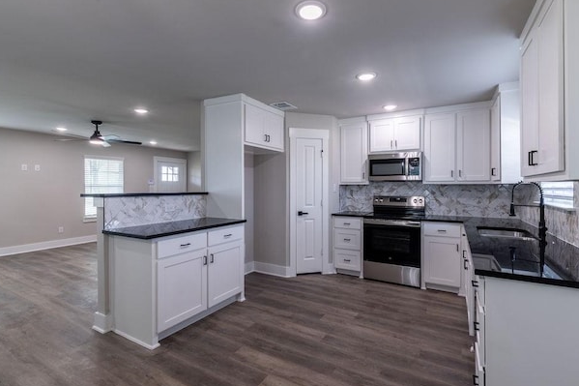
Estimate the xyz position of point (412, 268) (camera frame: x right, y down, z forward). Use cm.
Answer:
(161, 99, 371)

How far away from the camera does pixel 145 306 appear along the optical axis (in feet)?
7.97

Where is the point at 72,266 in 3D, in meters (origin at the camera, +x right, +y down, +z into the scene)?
(-3.57, 1.20, 4.81)

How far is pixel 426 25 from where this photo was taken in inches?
75.3

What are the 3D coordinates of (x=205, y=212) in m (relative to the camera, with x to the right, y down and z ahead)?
(-1.08, 0.25, 3.69)

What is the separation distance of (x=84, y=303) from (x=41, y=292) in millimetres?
805

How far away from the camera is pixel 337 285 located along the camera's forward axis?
12.5 feet

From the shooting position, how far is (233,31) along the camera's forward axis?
205 cm

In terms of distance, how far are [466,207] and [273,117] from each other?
2986mm

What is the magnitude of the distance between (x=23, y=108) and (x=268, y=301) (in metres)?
4.44

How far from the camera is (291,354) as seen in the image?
2.28m

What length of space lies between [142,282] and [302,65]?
7.70ft

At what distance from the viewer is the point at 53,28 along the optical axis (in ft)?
6.75

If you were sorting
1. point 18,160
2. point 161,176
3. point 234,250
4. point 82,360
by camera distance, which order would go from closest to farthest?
point 82,360, point 234,250, point 18,160, point 161,176

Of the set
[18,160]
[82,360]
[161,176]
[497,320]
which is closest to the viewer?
[497,320]

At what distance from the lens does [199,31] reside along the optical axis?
81.1 inches

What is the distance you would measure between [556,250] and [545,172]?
778 millimetres

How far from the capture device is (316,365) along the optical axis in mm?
2141

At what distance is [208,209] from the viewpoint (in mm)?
3691

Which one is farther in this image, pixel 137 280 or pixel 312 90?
pixel 312 90

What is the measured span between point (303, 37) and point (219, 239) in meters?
2.06

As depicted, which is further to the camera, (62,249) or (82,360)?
(62,249)

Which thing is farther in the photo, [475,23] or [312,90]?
[312,90]
